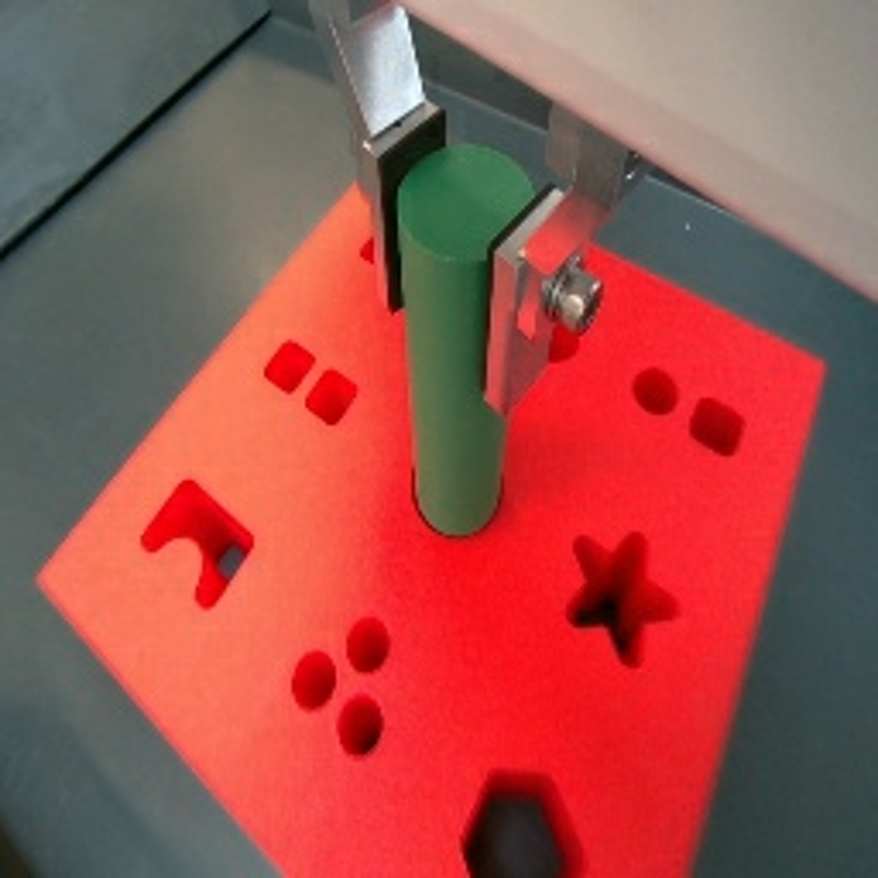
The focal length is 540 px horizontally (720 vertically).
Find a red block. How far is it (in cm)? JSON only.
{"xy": [348, 677], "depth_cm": 17.9}
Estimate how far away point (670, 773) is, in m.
0.161
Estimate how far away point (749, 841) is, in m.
0.195
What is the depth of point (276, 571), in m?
0.197
